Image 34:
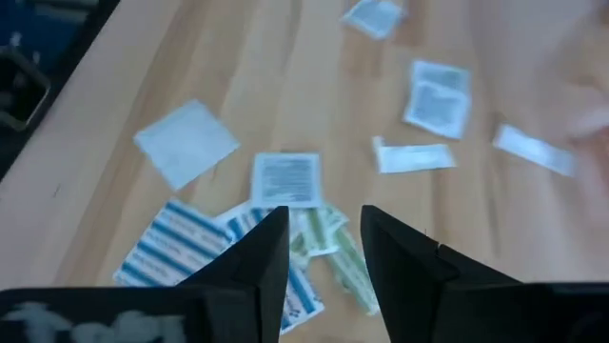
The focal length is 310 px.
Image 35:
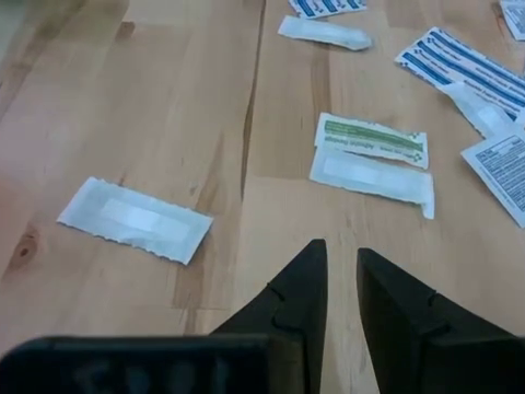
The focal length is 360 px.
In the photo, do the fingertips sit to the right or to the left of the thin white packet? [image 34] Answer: left
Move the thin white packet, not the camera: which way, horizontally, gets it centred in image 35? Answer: right
